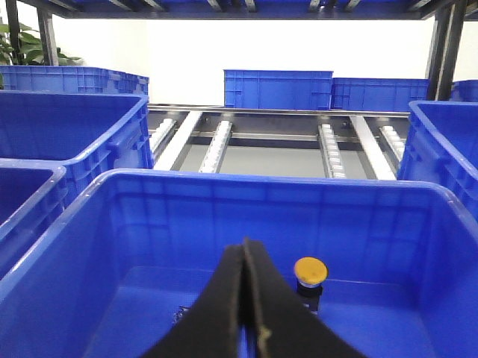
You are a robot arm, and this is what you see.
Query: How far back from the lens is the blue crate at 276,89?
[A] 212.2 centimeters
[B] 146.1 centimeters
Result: B
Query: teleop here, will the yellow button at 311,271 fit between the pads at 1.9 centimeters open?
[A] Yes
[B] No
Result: B
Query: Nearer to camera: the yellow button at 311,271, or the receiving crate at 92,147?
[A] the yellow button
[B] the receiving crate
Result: A
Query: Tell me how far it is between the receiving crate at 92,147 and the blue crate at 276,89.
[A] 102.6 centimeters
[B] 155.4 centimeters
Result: A
